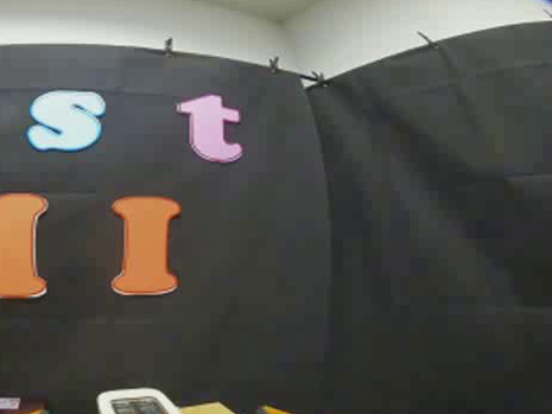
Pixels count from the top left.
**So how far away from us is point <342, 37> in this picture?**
About 171 cm

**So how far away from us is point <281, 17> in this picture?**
About 200 cm

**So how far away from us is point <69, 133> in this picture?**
About 84 cm

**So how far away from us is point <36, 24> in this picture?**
About 125 cm

